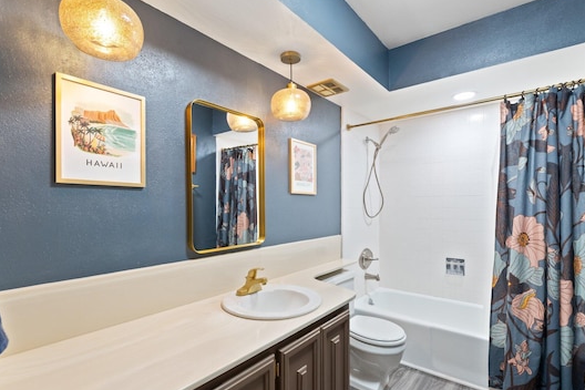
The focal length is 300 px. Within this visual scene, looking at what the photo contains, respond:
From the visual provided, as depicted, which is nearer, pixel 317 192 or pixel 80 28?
pixel 80 28

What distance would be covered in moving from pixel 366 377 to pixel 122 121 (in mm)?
2172

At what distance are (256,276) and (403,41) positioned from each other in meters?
2.06

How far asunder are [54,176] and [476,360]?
8.96 ft

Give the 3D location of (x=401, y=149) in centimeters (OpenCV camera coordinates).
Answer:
(114, -47, 305)

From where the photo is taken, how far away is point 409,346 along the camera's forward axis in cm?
234

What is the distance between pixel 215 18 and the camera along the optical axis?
1479 mm

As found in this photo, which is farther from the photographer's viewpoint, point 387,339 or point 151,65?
point 387,339

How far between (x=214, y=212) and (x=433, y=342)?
1932 millimetres

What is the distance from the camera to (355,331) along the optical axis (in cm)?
200

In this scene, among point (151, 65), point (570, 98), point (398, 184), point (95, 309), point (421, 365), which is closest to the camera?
point (95, 309)

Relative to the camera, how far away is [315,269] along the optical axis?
214 cm

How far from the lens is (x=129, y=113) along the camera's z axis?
1.31 m

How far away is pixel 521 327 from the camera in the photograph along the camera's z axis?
1.87 metres

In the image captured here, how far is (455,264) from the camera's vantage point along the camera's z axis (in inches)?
106

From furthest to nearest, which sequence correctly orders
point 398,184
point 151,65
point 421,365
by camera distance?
1. point 398,184
2. point 421,365
3. point 151,65

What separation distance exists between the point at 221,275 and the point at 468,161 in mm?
2379

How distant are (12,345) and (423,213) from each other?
295cm

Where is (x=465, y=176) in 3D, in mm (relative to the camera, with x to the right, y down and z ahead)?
(1595, -164, 2673)

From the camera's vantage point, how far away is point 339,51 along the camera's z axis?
68.9 inches

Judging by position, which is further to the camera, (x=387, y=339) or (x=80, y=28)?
(x=387, y=339)

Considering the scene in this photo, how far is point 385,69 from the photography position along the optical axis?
7.66 ft

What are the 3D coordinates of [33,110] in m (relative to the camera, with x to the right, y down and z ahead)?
(-0.92, -0.30, 1.08)
